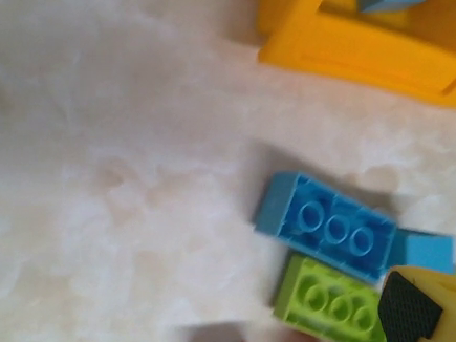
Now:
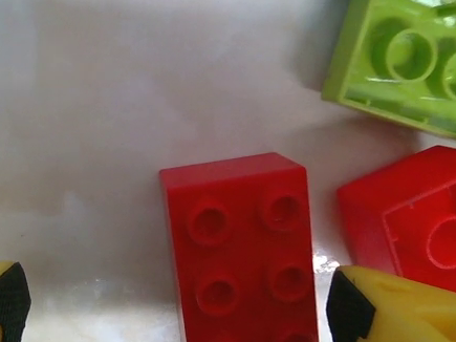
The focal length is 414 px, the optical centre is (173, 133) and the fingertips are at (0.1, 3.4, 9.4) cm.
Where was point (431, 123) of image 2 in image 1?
[325, 334]
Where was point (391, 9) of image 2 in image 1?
[309, 273]
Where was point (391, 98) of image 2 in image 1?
[307, 319]
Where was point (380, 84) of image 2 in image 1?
[302, 312]
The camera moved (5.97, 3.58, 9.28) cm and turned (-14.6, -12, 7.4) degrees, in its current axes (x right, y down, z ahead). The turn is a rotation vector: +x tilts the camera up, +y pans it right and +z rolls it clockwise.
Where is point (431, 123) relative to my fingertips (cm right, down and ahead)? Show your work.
Same point in image 1: (325, 334)
Lens distortion: small
With the camera's turn undone = (325, 334) rotated by (14.6, 12, -7.4) degrees = (435, 203)
Shift in y = 203 - 123 = 80 px
Pixels from centre = 203 - 133 = 70 px
Depth = (focal length · move down - pixels from centre · move ahead) / shift = (414 · 3.58 - 70 · 9.28) / 80 = (1482.12 - 649.6) / 80 = 832.52 / 80 = 10.4 cm
Right of the camera = (x - centre x) · depth / focal length = (431 - 173) · 10.4 / 414 = 6.5 cm
Down from the camera = (y - centre y) · depth / focal length = (123 - 133) · 10.4 / 414 = -0.3 cm
From the fingertips = (right, down, depth) - fingertips = (6.5, -0.3, 10.4) - (0.1, 3.4, 9.4) = (6.4, -3.7, 1.0) cm
Between the fingers? no
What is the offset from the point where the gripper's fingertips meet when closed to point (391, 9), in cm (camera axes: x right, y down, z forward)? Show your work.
Same point in image 1: (309, 273)
Lens distortion: small
With the camera's turn undone = (309, 273) rotated by (14.6, 12, -7.4) degrees = (416, 145)
Shift in y = 145 - 9 = 136 px
Pixels from centre = 145 - 133 = 12 px
Depth = (focal length · move down - pixels from centre · move ahead) / shift = (414 · 3.58 - 12 · 9.28) / 136 = (1482.12 - 111.36) / 136 = 1370.76 / 136 = 10.1 cm
Right of the camera = (x - centre x) · depth / focal length = (391 - 173) · 10.1 / 414 = 5.3 cm
Down from the camera = (y - centre y) · depth / focal length = (9 - 133) · 10.1 / 414 = -3.0 cm
From the fingertips = (right, down, depth) - fingertips = (5.3, -3.0, 10.1) - (0.1, 3.4, 9.4) = (5.2, -6.4, 0.7) cm
Between the fingers? no
